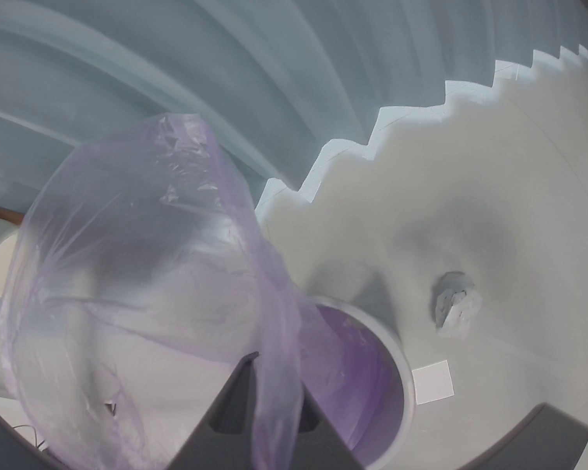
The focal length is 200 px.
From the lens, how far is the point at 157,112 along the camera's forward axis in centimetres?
33.5

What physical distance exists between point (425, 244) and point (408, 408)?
0.320 metres

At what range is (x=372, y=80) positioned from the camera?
1.300 ft

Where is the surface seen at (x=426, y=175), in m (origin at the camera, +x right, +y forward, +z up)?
(0.298, 0.409, 0.135)

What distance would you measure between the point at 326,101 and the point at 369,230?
296 mm

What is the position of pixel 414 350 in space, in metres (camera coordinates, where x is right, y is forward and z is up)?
(0.237, 0.322, -0.212)

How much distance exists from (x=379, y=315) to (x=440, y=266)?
0.505 feet

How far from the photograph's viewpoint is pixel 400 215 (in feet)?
1.375

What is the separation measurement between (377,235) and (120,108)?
602 millimetres

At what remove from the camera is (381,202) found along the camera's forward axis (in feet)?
1.483

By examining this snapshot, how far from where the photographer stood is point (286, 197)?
0.616 metres

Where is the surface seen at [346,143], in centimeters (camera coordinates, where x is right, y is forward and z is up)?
(14.8, 53.2, 25.2)

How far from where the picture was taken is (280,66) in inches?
13.34

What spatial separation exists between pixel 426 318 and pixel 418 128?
440 mm

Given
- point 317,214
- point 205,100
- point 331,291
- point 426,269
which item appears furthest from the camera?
point 317,214

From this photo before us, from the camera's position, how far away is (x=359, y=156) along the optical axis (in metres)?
0.516

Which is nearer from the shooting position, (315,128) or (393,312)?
(393,312)

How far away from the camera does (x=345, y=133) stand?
477 millimetres

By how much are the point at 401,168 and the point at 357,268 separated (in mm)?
256

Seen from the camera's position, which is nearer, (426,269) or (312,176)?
(426,269)

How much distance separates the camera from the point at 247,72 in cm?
32.1

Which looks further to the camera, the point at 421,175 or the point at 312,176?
the point at 312,176

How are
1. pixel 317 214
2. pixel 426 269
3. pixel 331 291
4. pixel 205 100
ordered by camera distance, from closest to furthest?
pixel 205 100
pixel 426 269
pixel 331 291
pixel 317 214
